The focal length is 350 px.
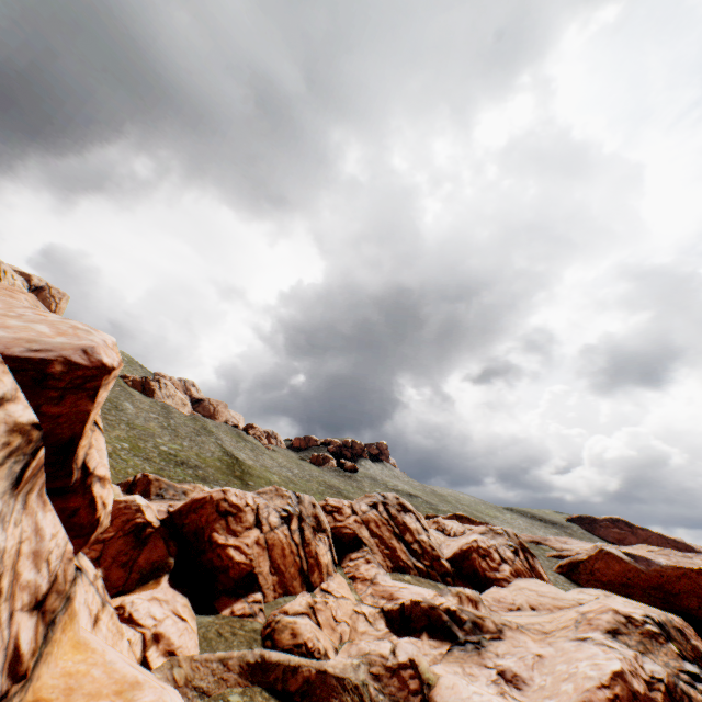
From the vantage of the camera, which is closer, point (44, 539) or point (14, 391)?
point (14, 391)

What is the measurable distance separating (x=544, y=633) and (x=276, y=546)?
19982mm

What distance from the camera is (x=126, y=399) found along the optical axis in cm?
6794

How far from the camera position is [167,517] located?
26.8 meters

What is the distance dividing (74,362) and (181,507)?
20.3 m

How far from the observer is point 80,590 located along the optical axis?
1339 cm

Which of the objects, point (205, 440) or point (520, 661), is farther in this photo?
point (205, 440)

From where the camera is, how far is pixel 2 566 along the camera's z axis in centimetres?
704

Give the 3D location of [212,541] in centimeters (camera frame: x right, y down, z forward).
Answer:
(-1008, 1383, 2550)

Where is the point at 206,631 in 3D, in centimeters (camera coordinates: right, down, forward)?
(-844, 1641, 2055)

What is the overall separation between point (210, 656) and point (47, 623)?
13143mm

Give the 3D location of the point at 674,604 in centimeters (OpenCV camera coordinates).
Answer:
(4070, 3199, 4422)

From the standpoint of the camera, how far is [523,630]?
2472cm

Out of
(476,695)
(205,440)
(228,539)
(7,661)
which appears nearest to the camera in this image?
(7,661)

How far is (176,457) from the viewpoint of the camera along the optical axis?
52.6 meters

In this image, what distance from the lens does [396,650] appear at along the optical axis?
2095cm

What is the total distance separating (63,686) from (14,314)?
10690 millimetres

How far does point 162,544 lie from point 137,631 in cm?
694

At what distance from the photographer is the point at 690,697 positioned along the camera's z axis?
17.7 meters

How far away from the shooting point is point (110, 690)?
316 inches

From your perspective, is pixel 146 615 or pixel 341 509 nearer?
pixel 146 615

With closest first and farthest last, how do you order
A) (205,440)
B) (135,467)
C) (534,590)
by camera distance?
(534,590) < (135,467) < (205,440)

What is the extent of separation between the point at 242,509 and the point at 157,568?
7017 millimetres
